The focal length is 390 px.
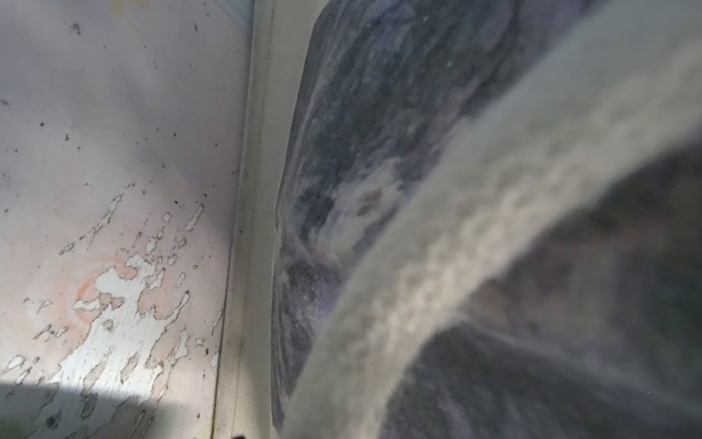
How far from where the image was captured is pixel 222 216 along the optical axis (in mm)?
221

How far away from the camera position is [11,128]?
13.9 cm

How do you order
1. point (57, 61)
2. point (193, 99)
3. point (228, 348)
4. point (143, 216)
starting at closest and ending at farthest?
1. point (57, 61)
2. point (143, 216)
3. point (193, 99)
4. point (228, 348)

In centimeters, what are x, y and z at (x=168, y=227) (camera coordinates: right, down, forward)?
(-9.7, 0.4, 19.4)

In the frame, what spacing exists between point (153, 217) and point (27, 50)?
0.084 m

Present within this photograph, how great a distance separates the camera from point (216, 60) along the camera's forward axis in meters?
0.216

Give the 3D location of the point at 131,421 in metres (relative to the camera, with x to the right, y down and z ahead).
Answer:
(-0.109, 0.094, 0.179)

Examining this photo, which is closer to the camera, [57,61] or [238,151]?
[57,61]

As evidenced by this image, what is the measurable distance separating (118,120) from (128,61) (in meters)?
0.027

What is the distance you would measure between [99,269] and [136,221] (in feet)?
0.088

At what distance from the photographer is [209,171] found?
0.701 ft

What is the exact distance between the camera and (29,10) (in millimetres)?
144

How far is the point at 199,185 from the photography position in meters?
0.208

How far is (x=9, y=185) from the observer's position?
0.139 m

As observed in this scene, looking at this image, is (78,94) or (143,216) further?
(143,216)

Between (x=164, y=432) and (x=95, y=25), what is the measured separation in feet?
0.626

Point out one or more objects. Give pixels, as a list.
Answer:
- cream strap handle (446, 268)

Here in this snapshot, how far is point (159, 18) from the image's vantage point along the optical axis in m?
0.188
